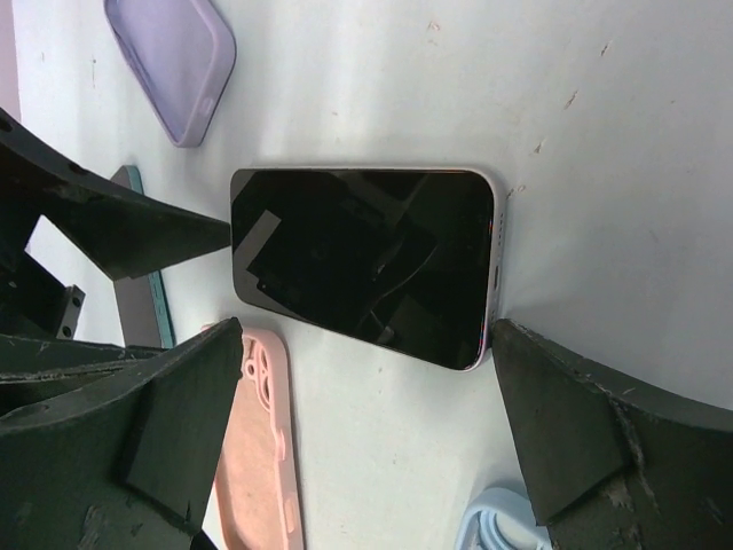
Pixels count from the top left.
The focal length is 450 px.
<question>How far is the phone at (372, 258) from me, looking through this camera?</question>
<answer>about 17.6 cm</answer>
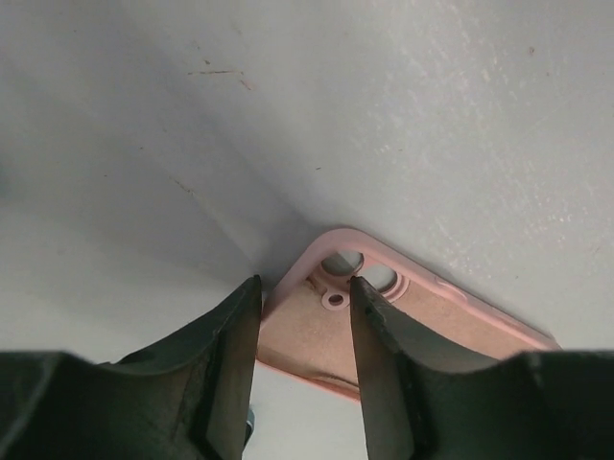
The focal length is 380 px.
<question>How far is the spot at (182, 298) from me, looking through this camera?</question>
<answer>about 15.3 cm</answer>
